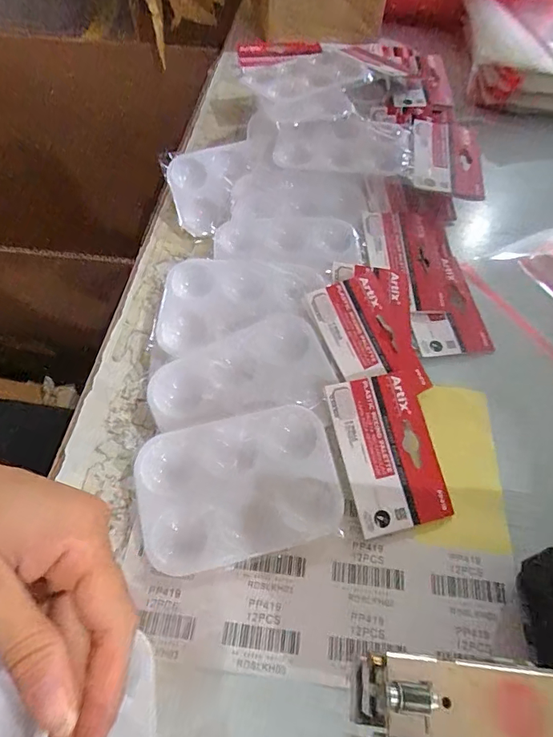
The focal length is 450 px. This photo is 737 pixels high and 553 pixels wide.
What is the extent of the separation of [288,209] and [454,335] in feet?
0.589

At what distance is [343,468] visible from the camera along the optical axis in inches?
11.57

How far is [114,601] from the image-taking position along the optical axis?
17.0cm

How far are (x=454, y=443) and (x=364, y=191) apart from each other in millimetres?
237

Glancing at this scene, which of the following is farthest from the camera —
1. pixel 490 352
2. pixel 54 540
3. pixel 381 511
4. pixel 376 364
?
pixel 490 352

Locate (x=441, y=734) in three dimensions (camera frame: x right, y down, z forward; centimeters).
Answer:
(5.3, 11.8, 14.5)

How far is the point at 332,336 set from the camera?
32.6cm

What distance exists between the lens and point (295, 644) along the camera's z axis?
256 mm

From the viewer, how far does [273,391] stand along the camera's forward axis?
0.308 metres

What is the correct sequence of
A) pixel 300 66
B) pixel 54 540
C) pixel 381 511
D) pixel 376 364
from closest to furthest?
pixel 54 540 < pixel 381 511 < pixel 376 364 < pixel 300 66

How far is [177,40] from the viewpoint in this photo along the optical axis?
728 mm

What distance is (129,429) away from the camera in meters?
0.327

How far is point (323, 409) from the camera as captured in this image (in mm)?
303

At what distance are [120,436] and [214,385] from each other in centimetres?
7.9

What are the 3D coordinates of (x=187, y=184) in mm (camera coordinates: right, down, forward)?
(-87, -179, 440)

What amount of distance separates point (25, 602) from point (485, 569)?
25.1 centimetres

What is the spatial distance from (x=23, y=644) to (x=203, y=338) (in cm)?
21.2

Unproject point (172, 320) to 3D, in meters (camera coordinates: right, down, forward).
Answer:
(-0.078, -0.036, 0.340)

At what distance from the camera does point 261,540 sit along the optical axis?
279mm

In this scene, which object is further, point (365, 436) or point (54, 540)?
point (365, 436)

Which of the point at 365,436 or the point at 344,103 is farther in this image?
the point at 344,103

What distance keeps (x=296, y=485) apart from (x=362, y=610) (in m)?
0.081

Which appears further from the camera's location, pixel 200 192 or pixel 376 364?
pixel 200 192
